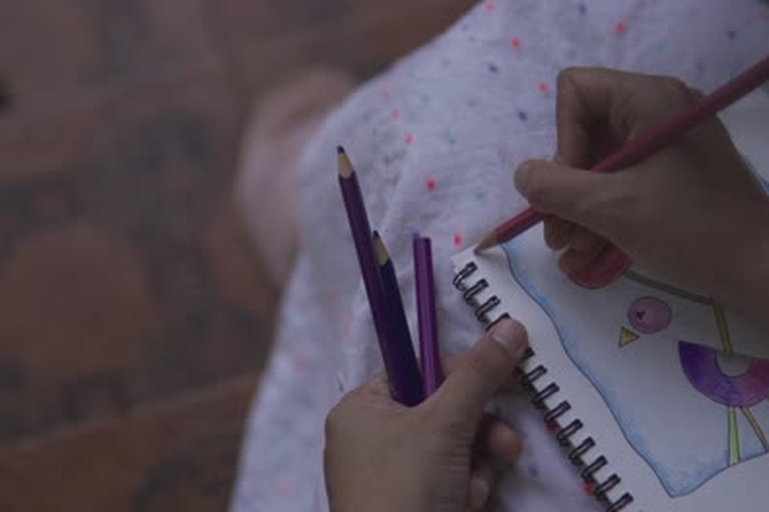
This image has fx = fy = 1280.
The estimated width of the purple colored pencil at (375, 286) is 0.7 centimetres.
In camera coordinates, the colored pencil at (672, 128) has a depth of 51.4 centimetres.
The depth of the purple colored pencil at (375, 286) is 53.6 centimetres.
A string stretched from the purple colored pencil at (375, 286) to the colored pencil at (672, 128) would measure 13.8 centimetres.
